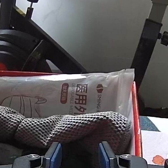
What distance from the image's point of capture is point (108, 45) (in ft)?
3.480

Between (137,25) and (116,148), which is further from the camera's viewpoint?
(137,25)

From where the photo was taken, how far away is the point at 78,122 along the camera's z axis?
8.91 inches

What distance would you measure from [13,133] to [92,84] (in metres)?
0.124

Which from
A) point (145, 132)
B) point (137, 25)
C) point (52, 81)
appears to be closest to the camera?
point (52, 81)

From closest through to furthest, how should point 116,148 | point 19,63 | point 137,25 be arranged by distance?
point 116,148, point 19,63, point 137,25

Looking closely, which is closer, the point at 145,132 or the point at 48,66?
the point at 145,132

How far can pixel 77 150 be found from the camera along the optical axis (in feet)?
0.784

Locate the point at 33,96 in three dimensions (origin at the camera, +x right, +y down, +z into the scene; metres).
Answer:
(-0.070, 0.017, 0.289)

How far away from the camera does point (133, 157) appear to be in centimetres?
10.2

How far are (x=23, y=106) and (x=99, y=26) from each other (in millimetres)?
826

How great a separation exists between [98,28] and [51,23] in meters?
0.258

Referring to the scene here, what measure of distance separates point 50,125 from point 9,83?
0.336ft

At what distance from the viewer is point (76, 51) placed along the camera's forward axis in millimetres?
1120

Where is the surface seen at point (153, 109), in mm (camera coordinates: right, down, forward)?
(389, 143, 1147)

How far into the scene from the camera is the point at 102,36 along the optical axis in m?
1.050

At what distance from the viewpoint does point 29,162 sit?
9.5cm

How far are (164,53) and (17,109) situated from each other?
90.4cm

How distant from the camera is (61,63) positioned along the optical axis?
2.826ft

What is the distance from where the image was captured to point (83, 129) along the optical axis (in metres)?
0.222

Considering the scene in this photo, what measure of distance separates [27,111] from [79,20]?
841 millimetres

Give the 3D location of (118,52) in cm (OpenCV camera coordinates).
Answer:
(17.3, -16.1, 106.3)

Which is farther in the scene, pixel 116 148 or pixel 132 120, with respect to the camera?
pixel 132 120
